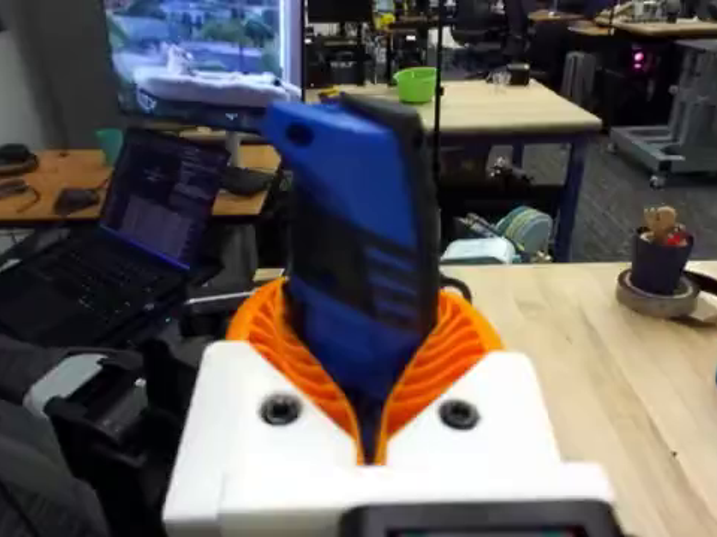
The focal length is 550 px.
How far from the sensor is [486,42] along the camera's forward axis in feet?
19.531

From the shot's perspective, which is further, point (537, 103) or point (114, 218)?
point (537, 103)

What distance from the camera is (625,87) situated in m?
4.273

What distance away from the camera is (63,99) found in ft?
9.466

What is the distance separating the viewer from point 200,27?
1.394 metres

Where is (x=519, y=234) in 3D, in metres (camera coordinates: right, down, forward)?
(0.324, -0.068, 1.109)

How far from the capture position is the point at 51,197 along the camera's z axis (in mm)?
1520

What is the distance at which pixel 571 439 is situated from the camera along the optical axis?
0.571 meters

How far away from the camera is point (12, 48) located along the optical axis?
9.326 feet

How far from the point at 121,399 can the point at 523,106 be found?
2.297m

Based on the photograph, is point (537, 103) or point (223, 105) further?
point (537, 103)

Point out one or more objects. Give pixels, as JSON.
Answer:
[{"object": "screwdriver", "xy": [360, 255]}]

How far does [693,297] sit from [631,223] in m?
2.426

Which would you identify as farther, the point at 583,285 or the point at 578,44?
the point at 578,44

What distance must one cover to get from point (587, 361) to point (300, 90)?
0.989m

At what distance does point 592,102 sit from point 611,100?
253 millimetres

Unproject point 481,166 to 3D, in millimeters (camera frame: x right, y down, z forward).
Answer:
(571, -476, 2537)

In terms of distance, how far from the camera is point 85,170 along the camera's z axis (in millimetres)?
1715
